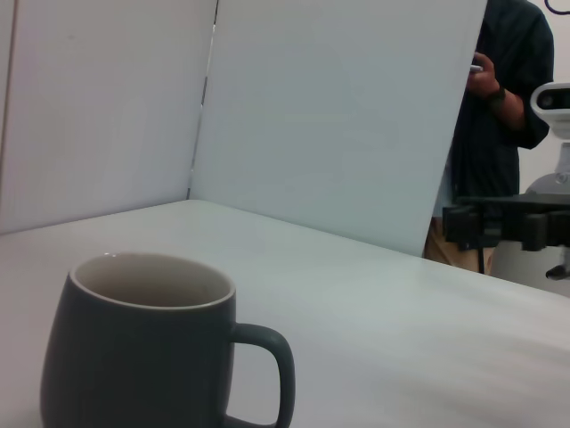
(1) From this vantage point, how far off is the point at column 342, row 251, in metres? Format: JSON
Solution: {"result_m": 0.773}
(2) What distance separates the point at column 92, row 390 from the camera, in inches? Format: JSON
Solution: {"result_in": 9.2}
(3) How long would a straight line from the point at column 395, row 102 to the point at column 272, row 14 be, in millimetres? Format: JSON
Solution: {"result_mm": 239}
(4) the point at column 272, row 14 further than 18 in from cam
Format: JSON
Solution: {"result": true}
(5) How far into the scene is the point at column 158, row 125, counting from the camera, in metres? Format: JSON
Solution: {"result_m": 0.800}
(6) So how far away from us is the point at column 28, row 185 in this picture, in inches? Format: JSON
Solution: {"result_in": 22.7}
